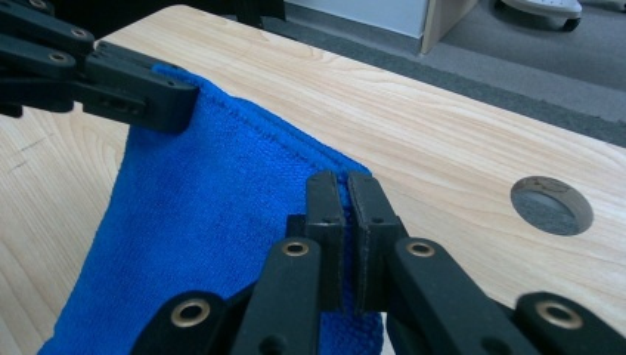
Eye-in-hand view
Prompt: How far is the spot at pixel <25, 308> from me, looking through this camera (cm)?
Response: ~20.5 centimetres

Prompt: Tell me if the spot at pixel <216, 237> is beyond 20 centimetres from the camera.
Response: no

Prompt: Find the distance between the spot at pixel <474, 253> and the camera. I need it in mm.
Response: ~203 millimetres

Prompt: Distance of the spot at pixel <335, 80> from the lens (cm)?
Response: ~33.4 centimetres

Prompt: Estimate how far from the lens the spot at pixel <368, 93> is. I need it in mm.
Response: ~315 millimetres

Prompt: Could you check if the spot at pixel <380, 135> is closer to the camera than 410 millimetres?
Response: yes

